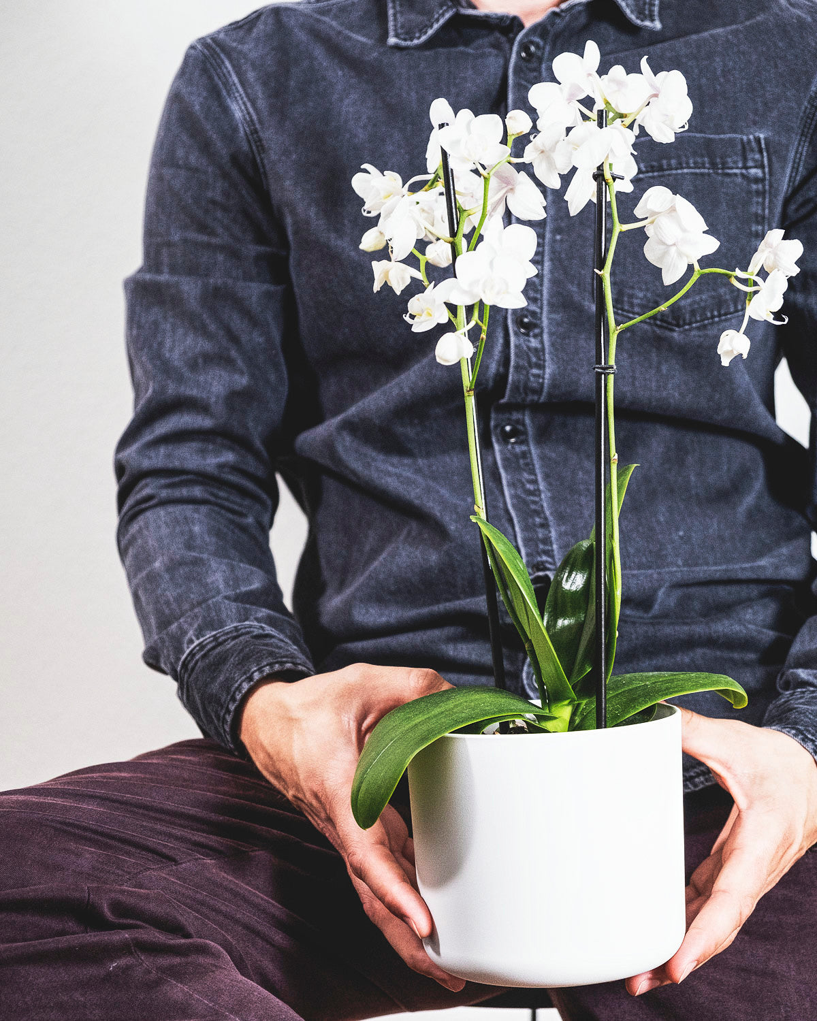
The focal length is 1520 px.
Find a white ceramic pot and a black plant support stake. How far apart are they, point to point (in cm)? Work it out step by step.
White ceramic pot: pixel (551, 853), depth ≈ 74.5 cm
Black plant support stake: pixel (598, 441), depth ≈ 76.3 cm
Offset in the image plane ≈ 20.4 cm
Depth offset = 76.3 - 74.5 = 1.8 cm
Total distance = sqrt(offset in the image plane^2 + depth offset^2) = sqrt(20.4^2 + 1.8^2) = 20.5 cm
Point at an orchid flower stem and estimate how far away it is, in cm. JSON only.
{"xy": [609, 381], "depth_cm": 77.6}
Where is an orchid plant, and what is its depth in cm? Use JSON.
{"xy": [500, 287], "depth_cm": 71.4}
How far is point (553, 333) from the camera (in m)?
1.148
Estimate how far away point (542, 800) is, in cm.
74.2
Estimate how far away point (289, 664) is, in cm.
100.4
